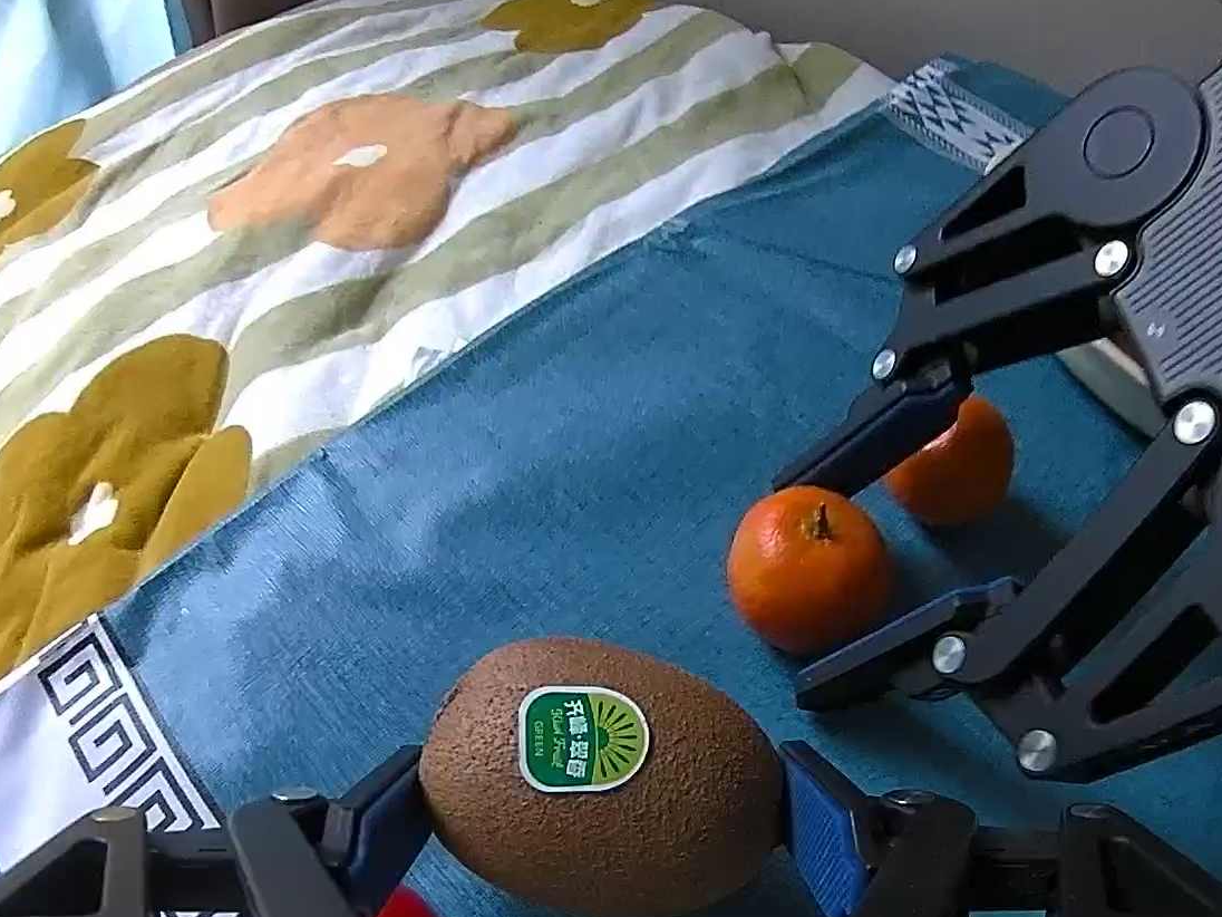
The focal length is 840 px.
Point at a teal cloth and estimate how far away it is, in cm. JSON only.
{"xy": [565, 481], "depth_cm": 22.8}
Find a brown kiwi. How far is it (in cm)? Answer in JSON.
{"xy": [659, 843], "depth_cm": 12.5}
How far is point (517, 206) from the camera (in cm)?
63.9
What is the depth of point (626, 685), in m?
0.135
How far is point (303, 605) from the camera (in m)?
0.209
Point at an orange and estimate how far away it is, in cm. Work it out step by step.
Location: (807, 567)
Opposite edges: (732, 601), (881, 537)
Apparent size = √((881 - 732)² + (601 - 537)²) = 162 px
Actual size ≈ 3.8 cm
Depth = focal length × actual size / apparent size = 840 × 3.8 / 162 = 19.7 cm
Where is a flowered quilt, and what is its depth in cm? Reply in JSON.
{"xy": [132, 320], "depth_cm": 56.0}
